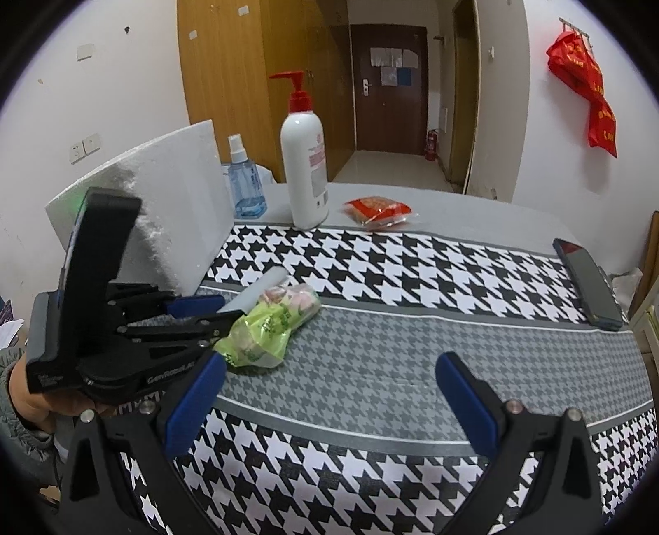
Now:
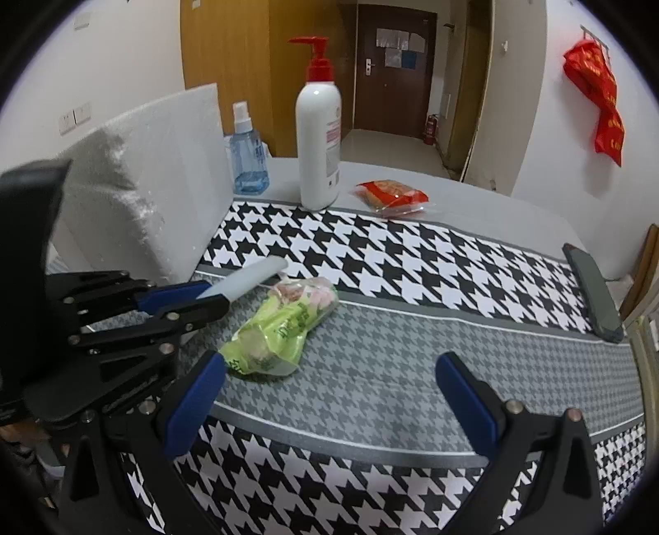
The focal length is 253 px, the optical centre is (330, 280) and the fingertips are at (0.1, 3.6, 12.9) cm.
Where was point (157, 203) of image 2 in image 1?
[164, 226]
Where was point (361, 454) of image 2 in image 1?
[337, 439]
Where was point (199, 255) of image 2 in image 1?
[204, 272]
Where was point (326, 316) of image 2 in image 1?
[310, 318]
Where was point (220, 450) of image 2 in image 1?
[212, 434]
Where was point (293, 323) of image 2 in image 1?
[276, 320]
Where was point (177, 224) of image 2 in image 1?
[183, 245]
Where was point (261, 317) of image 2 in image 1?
[249, 316]
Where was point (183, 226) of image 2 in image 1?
[188, 247]
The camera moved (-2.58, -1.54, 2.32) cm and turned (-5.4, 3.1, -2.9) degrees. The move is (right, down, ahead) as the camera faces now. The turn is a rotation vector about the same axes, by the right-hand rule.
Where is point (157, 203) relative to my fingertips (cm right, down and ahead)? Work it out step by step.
Match in image 1: (164, 226)
Lens distortion: too large to triangulate
Estimated depth: about 15.0 cm
Right of the camera: about -12.9 cm
Down from the camera: about -5.7 cm
From the fingertips = (right, down, depth) - fingertips = (-12.9, -5.7, 15.0) - (0.1, 3.6, 12.9) = (-13.0, -9.3, 2.1) cm
If I closed now, would that point be between the fingertips? no
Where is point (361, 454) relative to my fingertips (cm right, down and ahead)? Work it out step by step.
Match in image 1: (337, 439)
Lens distortion: too large to triangulate
Estimated depth: about 12.1 cm
Right of the camera: about 1.8 cm
Down from the camera: about 10.1 cm
From the fingertips = (right, down, depth) - fingertips = (1.8, 10.1, 12.1) - (0.1, 3.6, 12.9) = (1.7, 6.5, -0.8) cm
If I closed now, would that point be between the fingertips? no
